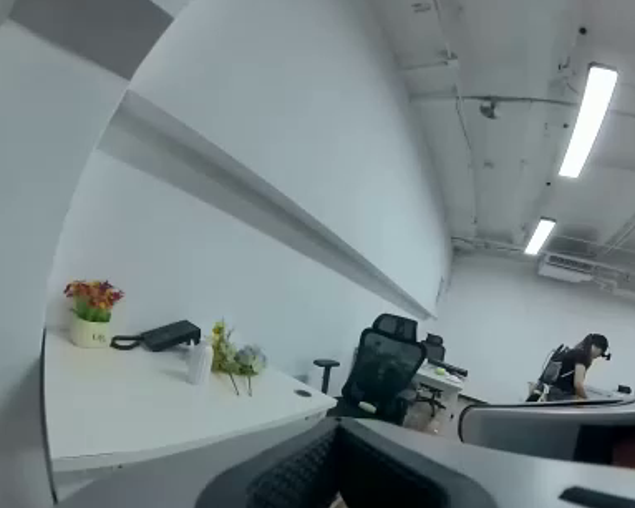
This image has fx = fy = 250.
Query: At what distance from the camera does the surface at [499, 233] appear?
A) 4.03 m
B) 7.66 m
Result: A
Query: Please compute the straight-line distance between the surface at [105, 283] and the surface at [514, 346].
A) 9.21 m
B) 5.58 m
C) 3.37 m
Result: B
Query: Between the surface at [513, 218] and the surface at [375, 140], what's the distance?
A) 5.68 m
B) 3.37 m
C) 1.19 m
D) 2.00 m
Result: B
Query: Distance between the surface at [562, 294] and the surface at [320, 259] please
A) 5.25 m
B) 3.40 m
C) 2.20 m
D) 8.12 m
Result: A
Query: Is distance camera to the surface at [514, 346] smaller than 2.8 m?
A) No
B) Yes
Result: A
